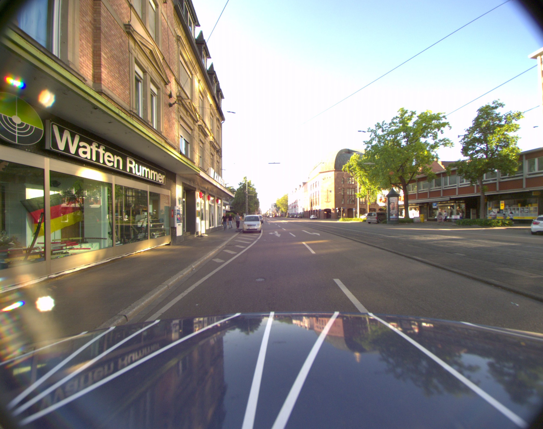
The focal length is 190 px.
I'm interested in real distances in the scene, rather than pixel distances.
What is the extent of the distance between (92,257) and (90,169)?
2.29 metres

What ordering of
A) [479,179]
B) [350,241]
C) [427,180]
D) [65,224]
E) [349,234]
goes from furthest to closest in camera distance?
[427,180] → [479,179] → [349,234] → [350,241] → [65,224]

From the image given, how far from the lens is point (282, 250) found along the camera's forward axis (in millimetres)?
8844

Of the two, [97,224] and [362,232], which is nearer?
[97,224]

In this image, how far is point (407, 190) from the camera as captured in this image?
102ft

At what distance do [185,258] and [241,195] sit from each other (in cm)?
5644

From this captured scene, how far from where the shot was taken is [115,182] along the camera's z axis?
5.85 m

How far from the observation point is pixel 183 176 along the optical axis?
986cm

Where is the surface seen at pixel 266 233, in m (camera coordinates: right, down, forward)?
(-0.54, 1.52, 17.40)

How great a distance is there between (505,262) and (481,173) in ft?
75.7

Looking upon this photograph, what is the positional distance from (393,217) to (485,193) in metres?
10.8

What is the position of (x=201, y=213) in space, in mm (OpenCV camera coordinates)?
(-5425, -243, 14549)

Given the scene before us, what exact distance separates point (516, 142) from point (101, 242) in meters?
32.7

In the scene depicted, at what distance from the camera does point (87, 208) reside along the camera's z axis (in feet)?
17.9

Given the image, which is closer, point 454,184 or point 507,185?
point 507,185

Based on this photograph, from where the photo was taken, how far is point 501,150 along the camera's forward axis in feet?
63.4

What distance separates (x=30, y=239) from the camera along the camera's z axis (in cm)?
447

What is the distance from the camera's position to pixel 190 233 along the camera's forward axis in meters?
12.9

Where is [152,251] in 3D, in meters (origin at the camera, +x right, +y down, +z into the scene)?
(-4.98, 1.43, 7.91)

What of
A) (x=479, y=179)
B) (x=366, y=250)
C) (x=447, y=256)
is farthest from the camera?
(x=479, y=179)

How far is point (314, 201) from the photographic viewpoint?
75639mm

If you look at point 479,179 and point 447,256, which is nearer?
point 447,256

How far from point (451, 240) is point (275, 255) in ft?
33.2
